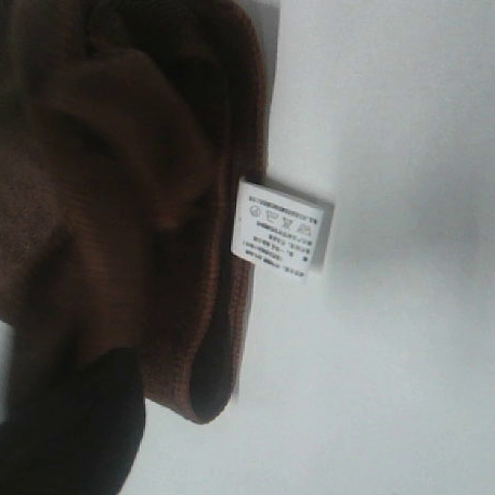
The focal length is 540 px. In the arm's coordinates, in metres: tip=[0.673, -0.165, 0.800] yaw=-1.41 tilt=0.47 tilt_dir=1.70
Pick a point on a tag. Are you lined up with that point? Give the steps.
Tag: at (283, 226)
Spot straight below the gripper: (400, 290)
Error right in the picture ≈ -0.037 m
Error up in the picture ≈ 0.017 m
Picture right, in the arm's axes = (cos(yaw), sin(yaw)) = (cos(-1.41), sin(-1.41)) = (0.160, -0.987)
Picture up, in the arm's axes = (-sin(yaw), cos(yaw)) = (0.987, 0.160)
Move = error right × picture right + error up × picture up = -0.037 × (0.160, -0.987) + 0.017 × (0.987, 0.160) = (0.011, 0.039) m
Goal = tip + move = (0.673, -0.165) + (0.011, 0.039) = (0.684, -0.126) m
Distance to move = √(0.011² + 0.039²) = 0.041 m
Lined up (within 0.02 m)? 0.041 ≥ 0.02, so no
